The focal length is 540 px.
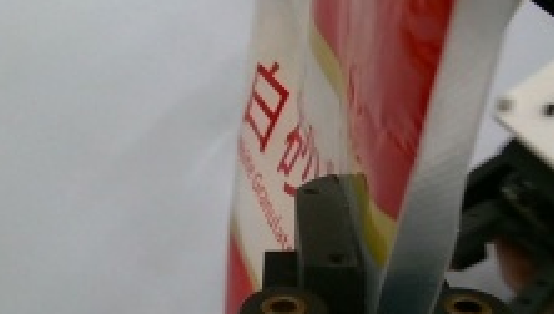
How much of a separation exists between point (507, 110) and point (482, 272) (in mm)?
195

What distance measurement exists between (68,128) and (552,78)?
264 mm

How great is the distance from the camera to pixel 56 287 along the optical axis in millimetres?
281

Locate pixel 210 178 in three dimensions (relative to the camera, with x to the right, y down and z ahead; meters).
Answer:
(-0.041, 0.014, 0.342)

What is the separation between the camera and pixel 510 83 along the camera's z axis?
46.6 centimetres

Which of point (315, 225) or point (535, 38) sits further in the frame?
point (535, 38)

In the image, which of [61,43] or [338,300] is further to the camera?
[61,43]

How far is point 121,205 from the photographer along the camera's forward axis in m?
0.316

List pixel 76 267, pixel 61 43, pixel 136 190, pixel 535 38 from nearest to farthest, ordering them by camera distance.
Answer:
pixel 76 267, pixel 136 190, pixel 61 43, pixel 535 38

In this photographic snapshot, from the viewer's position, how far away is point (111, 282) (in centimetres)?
29.0

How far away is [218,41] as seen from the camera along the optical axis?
40.3 centimetres

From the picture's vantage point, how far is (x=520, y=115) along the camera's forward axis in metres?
0.195

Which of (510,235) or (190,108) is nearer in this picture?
(510,235)

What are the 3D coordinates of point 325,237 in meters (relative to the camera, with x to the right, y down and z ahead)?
(0.008, 0.013, 0.088)

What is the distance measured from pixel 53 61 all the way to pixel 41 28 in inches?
1.08

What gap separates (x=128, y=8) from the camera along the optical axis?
1.302 feet

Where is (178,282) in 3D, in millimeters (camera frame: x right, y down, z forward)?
(-55, 71, 300)

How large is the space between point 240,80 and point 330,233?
309mm

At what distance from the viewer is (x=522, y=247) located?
231 millimetres

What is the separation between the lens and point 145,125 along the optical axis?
349mm

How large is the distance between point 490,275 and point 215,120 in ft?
0.699

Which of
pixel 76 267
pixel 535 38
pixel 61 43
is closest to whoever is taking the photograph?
pixel 76 267

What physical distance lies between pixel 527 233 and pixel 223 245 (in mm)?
168
